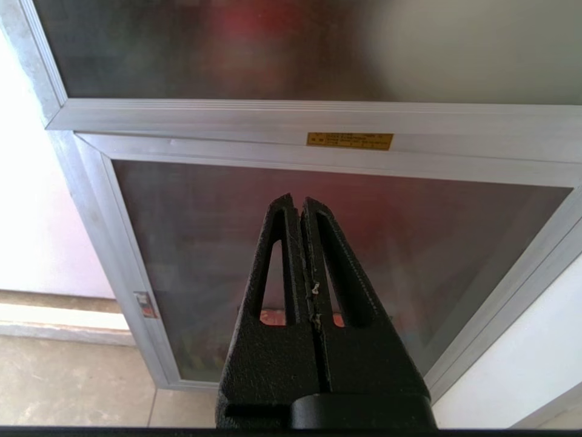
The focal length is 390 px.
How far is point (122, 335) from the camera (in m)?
1.23
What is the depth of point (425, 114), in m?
0.39
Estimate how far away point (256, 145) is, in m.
0.42
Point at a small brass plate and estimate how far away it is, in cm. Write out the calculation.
Pixel: (350, 141)
Endpoints: (307, 140), (391, 142)
Span in pixels = sqrt((391 - 307)^2 + (142 - 140)^2) = 84 px
True span ≈ 8.8 cm
Depth = focal length * true span / span in pixels = 390 * 8.8 / 84 = 40.9 cm
